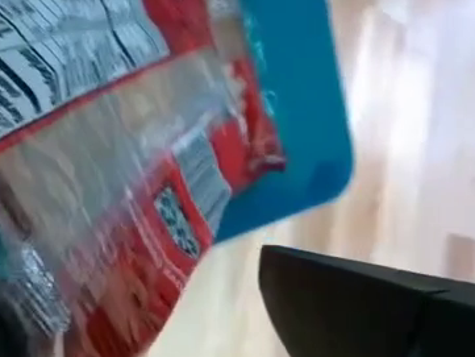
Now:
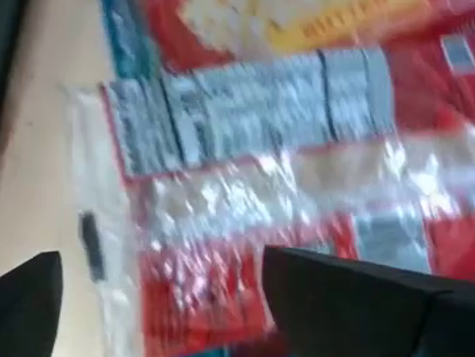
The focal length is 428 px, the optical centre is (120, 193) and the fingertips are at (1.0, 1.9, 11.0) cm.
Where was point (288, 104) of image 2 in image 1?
[89, 28]
